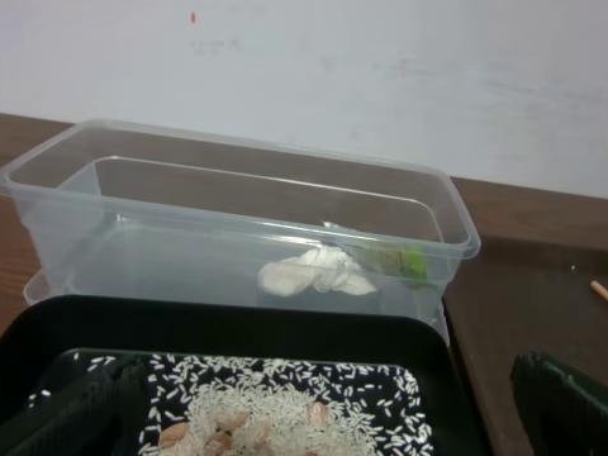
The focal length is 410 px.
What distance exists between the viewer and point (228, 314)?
272 mm

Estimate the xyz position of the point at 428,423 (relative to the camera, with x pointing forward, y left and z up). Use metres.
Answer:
(0.255, -0.079, -0.124)

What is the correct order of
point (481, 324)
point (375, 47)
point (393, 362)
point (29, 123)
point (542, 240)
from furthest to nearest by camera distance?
point (29, 123), point (375, 47), point (542, 240), point (481, 324), point (393, 362)

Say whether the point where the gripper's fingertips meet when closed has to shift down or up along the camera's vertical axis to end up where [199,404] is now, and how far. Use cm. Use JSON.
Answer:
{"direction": "down", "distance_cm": 7.3}

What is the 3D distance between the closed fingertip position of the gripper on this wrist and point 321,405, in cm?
18.1

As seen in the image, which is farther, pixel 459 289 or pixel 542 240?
pixel 542 240

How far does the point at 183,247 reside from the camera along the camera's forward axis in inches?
10.68

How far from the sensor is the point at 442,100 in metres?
0.543

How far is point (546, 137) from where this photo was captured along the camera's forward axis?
55.5 cm

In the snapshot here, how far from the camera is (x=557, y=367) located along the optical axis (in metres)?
0.076

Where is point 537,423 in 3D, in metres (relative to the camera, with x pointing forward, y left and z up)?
(0.077, -0.046, -0.039)

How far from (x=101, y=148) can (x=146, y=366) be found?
0.632 ft

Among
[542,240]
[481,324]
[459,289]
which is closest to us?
[481,324]

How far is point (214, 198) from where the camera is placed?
15.27 inches

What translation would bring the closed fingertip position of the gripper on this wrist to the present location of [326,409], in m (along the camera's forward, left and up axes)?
(0.161, -0.009, -0.080)

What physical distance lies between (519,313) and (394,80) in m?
0.334

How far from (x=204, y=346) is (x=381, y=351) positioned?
0.122 metres

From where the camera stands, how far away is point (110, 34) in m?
0.539

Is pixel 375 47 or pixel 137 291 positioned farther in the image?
pixel 375 47

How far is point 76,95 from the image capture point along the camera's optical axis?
0.584 meters

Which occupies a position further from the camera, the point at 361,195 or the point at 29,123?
the point at 29,123

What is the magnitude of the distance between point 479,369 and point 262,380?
161mm

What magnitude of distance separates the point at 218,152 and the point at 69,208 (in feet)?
0.456

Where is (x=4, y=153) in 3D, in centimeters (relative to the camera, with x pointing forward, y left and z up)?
(50.7, 35.5, 8.8)

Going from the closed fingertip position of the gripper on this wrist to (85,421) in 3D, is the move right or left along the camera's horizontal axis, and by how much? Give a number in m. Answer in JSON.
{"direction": "left", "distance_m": 0.044}

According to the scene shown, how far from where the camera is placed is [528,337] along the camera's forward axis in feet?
1.081

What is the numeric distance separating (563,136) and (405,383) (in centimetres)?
46.5
